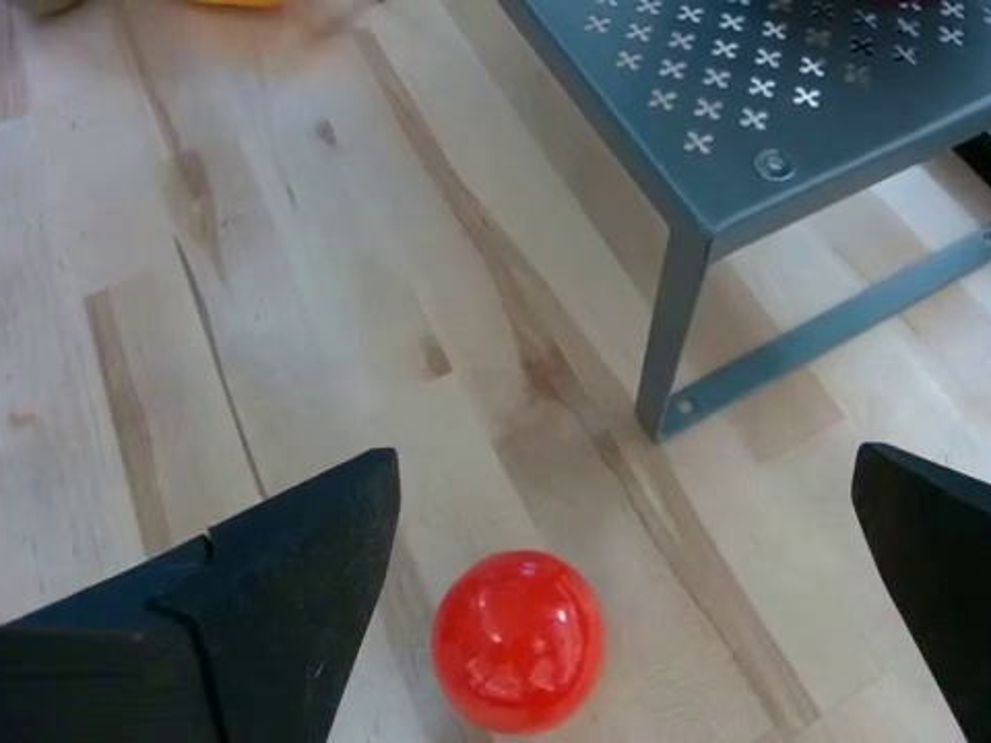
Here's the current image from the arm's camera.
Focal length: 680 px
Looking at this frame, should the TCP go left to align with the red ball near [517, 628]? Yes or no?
Yes
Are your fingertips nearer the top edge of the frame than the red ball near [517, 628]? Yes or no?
Yes
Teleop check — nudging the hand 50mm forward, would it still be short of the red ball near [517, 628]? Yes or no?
Yes
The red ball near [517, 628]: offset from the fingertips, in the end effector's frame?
Left by 29mm; down by 85mm; forward by 62mm
